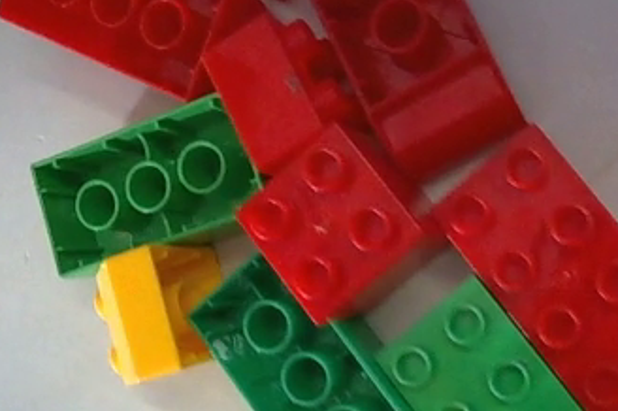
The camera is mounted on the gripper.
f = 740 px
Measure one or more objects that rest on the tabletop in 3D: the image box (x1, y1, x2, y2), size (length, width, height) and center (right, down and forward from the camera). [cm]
yellow toy brick: [96, 245, 222, 385], [3.1, 2.8, 3.2], [-3.7, 2.8, 20.0] cm

